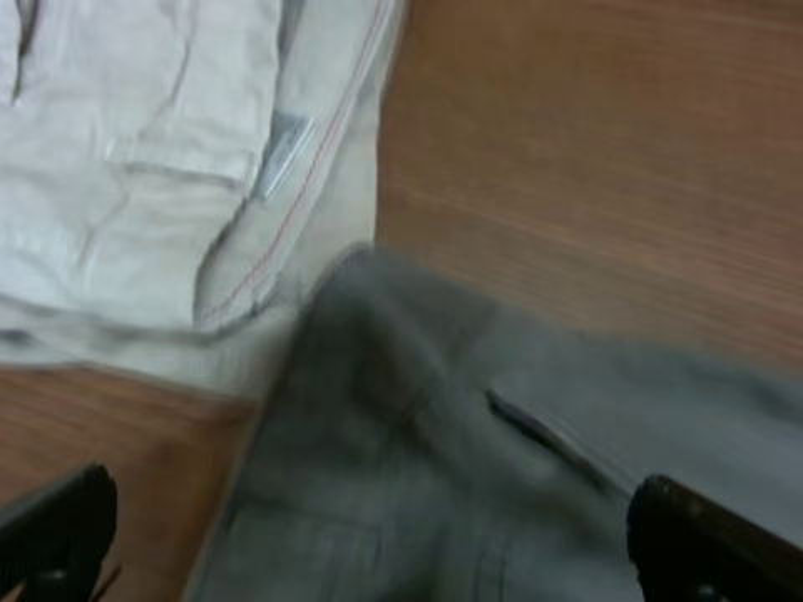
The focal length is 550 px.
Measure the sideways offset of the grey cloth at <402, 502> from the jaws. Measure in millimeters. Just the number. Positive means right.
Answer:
10
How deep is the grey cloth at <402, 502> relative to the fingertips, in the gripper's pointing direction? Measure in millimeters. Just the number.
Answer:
72
